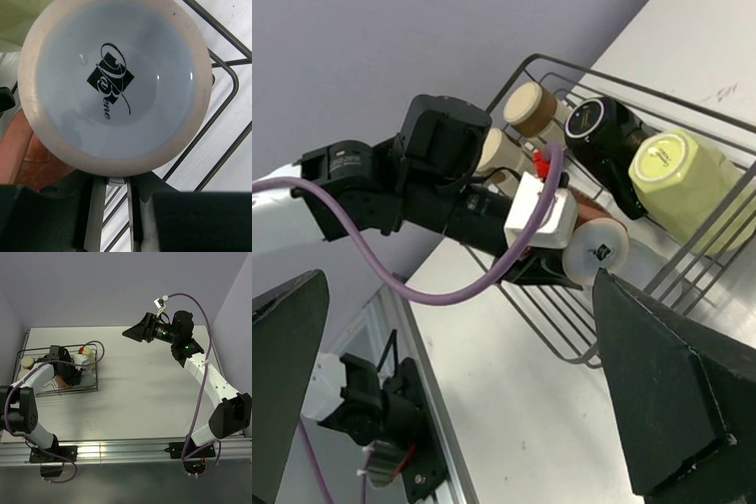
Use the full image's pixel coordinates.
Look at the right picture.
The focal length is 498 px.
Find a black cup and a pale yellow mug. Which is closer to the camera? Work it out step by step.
Black cup: at (605, 130), depth: about 49.4 cm
Pale yellow mug: at (680, 180), depth: about 39.7 cm
Depths: 39.7 < 49.4
Closer: pale yellow mug
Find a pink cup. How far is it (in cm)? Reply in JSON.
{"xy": [596, 251], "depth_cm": 44.2}
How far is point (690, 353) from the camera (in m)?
0.08
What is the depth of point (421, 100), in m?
0.41
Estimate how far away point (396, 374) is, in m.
0.75
